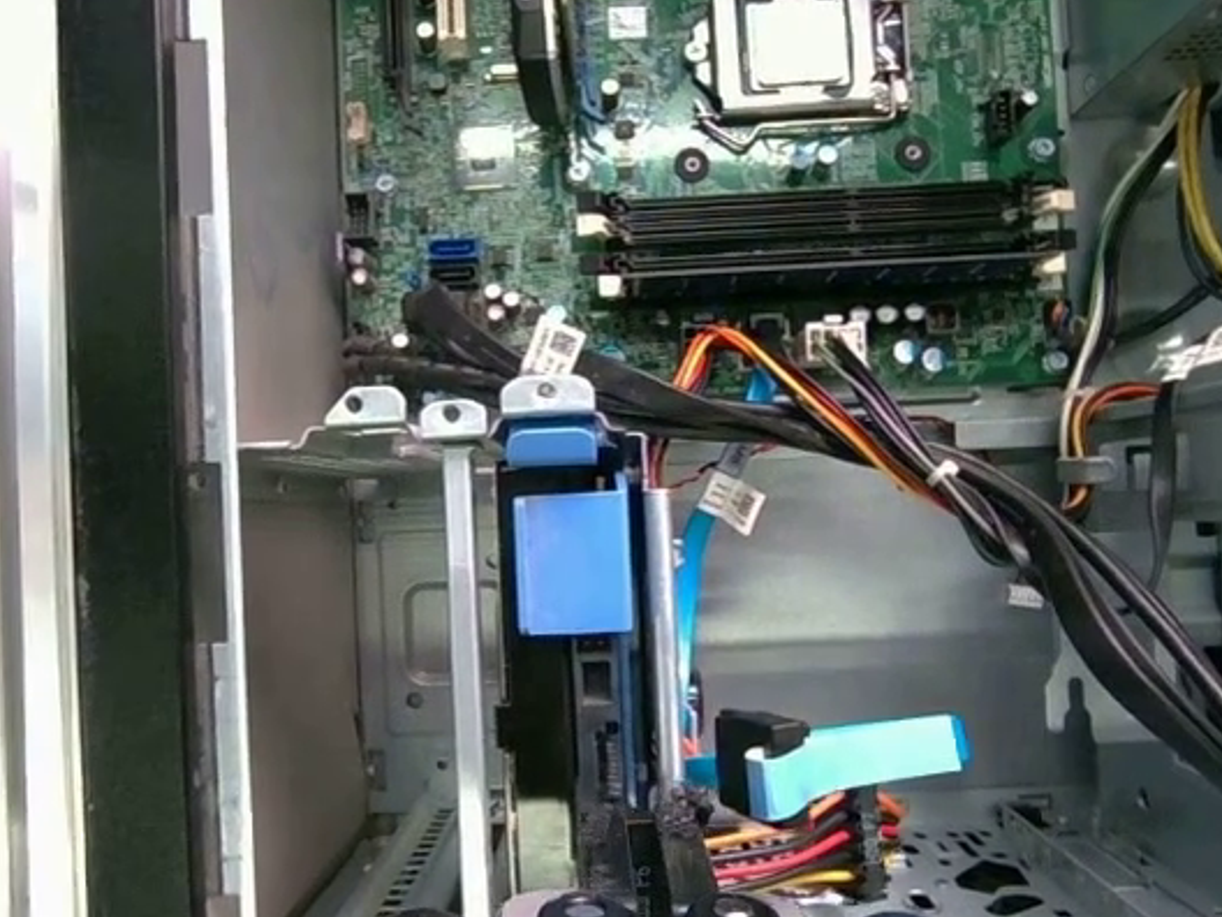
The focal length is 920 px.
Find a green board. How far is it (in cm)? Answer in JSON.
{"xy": [980, 5], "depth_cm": 31.0}
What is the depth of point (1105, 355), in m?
0.313
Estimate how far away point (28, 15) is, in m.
0.340
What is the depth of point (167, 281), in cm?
15.6
